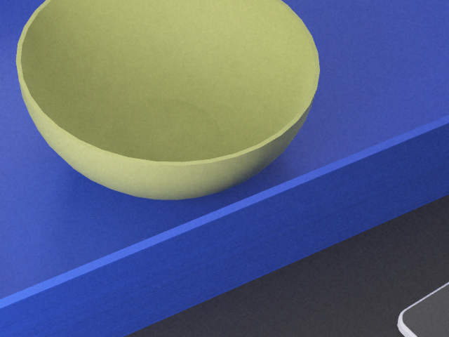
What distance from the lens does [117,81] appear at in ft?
3.51

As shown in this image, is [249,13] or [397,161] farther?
[249,13]

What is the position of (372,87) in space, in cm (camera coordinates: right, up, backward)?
(10.7, 5.9, -109.8)

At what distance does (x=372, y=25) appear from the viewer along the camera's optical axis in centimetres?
114.6

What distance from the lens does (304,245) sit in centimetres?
97.4

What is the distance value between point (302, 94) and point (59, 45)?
0.562 feet

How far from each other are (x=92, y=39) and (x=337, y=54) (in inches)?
7.31

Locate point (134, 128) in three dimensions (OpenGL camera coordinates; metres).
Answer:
(-0.062, 0.027, -1.047)

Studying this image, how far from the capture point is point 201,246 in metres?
0.91

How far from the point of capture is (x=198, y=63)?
3.536ft

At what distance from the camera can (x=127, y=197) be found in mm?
1007

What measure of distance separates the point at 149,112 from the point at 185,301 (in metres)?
0.17

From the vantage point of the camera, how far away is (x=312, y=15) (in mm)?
1151

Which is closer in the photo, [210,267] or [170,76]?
[210,267]

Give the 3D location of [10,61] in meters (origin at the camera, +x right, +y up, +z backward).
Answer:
(-0.154, 0.077, -1.093)

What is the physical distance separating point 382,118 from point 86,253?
24.4cm

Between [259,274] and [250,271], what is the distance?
1.1 cm

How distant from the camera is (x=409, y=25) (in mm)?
1149

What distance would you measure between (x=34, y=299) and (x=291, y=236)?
0.605 ft

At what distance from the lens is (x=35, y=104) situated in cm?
95.0
